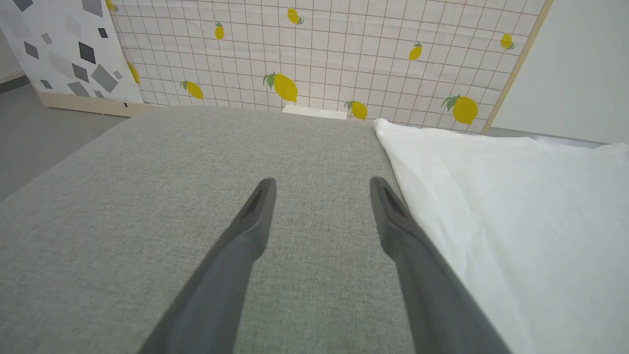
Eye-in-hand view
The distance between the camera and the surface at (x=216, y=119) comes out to 0.32 m.
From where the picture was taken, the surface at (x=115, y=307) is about 0.13 m away.
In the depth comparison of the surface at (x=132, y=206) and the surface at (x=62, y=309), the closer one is the surface at (x=62, y=309).
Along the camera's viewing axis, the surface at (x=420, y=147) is 0.27 m out.
